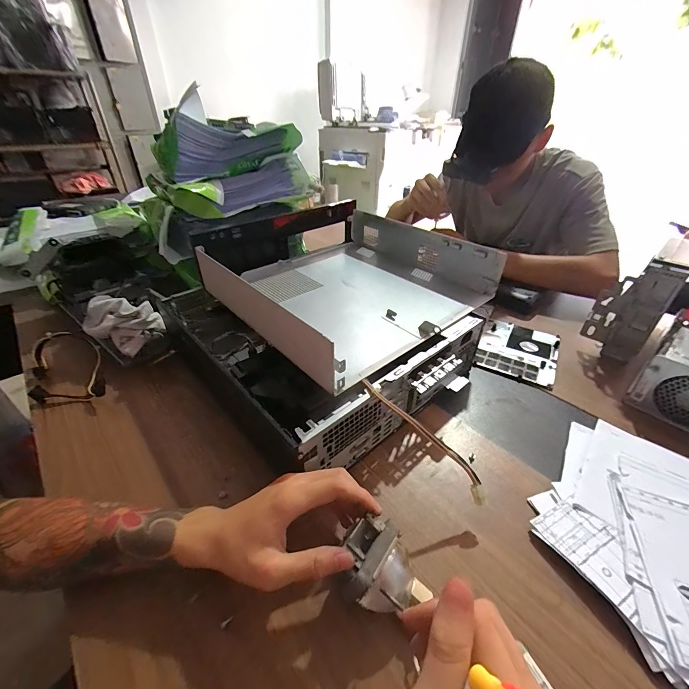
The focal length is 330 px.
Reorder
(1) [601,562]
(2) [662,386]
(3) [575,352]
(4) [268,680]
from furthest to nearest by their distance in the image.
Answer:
(3) [575,352]
(2) [662,386]
(1) [601,562]
(4) [268,680]

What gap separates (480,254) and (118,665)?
2.002 ft

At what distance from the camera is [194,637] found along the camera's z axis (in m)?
0.262

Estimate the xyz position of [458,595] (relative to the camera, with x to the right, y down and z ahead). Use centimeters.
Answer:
(6.0, 13.2, 17.2)

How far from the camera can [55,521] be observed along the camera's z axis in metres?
0.285

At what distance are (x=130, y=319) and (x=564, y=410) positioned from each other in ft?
2.189

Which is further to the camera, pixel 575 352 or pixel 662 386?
pixel 575 352

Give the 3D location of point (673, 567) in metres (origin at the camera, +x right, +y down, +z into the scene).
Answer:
(0.291, 0.198, 0.289)

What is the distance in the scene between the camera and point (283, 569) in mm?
241

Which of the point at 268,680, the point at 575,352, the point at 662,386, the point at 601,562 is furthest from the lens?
the point at 575,352

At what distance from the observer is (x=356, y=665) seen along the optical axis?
0.815 ft

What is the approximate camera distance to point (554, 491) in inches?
14.02

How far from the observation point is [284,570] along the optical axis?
241mm

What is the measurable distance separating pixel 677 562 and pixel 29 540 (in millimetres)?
563

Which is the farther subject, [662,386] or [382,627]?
[662,386]

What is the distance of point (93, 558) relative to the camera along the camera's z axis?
27.5 centimetres

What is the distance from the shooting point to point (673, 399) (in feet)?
1.413

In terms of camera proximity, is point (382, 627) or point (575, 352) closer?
point (382, 627)

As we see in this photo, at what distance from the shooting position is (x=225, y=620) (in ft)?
0.879

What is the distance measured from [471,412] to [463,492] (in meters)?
0.129

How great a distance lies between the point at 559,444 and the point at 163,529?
44.5 centimetres

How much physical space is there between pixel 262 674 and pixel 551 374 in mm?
516

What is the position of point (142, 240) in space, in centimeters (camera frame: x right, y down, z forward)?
(-49.1, -25.3, 79.3)
